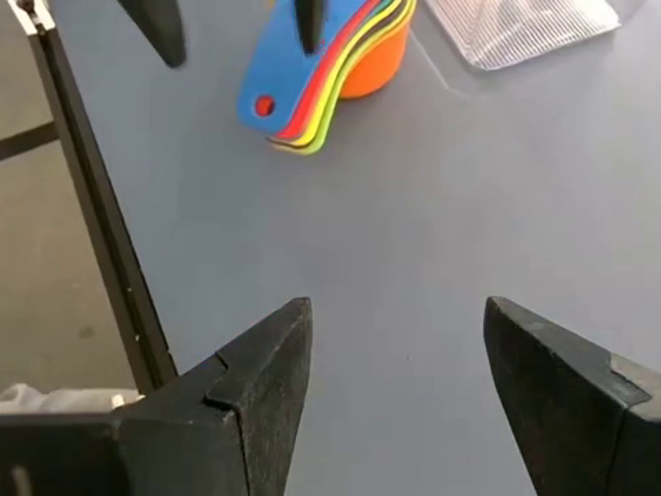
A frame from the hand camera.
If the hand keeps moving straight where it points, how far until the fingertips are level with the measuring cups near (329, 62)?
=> 5 inches.
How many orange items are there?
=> One
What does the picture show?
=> A robot gripper's black jaws are over a gray table with a stack of colorful plastic measuring cups or scoops and part of a clear ridged container near the top.
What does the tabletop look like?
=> It is a plain, smooth gray surface with a dark edge on the left.
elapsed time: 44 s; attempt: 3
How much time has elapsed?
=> 44 seconds
